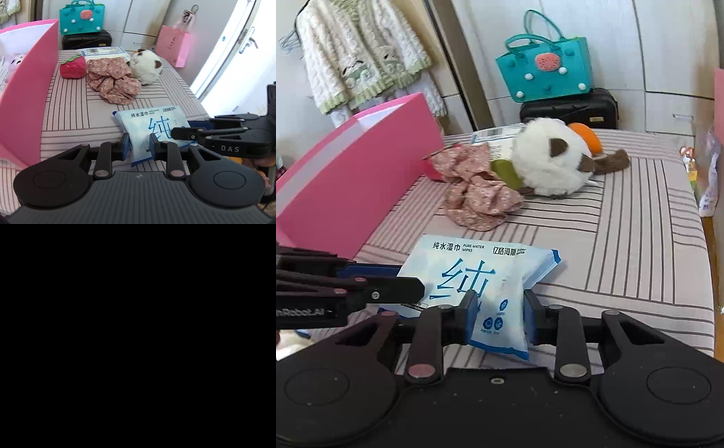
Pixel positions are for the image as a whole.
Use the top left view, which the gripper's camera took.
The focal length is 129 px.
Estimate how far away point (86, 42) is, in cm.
70.2
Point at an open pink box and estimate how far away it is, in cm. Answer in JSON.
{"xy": [29, 86], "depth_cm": 10.6}
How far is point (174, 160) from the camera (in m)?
0.07
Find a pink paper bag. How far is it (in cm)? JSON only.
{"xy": [174, 45], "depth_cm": 78.8}
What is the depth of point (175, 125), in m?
0.19
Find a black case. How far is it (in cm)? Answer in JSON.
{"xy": [87, 40], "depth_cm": 69.4}
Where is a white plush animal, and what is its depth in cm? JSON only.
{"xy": [146, 66], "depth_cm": 24.3}
